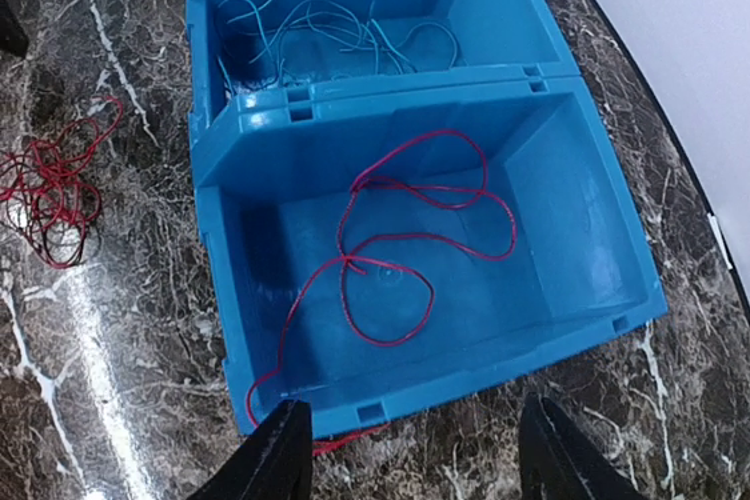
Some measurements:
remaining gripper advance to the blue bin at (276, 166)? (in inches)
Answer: 6.7 inches
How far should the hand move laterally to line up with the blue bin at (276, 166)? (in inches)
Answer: Left by 3.1 inches
